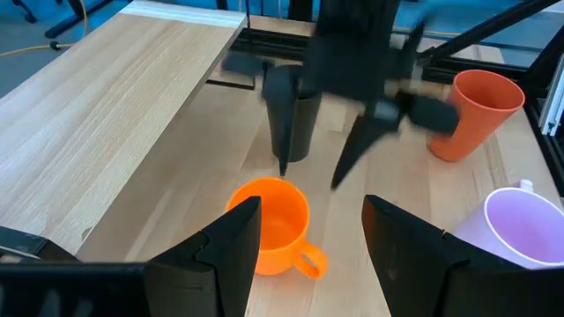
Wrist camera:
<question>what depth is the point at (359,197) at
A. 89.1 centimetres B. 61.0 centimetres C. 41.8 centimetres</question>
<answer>C</answer>
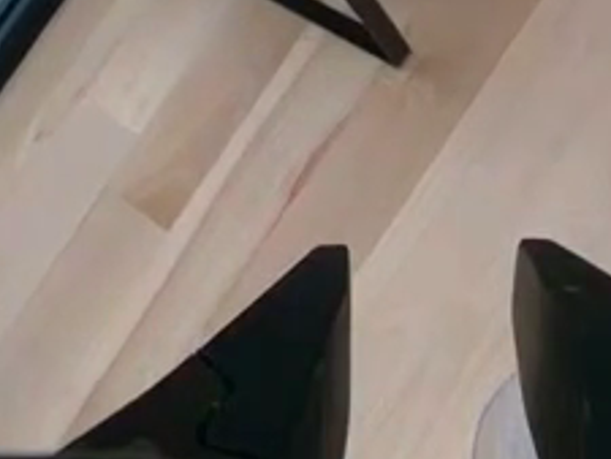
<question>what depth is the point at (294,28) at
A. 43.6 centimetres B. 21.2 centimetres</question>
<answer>A</answer>
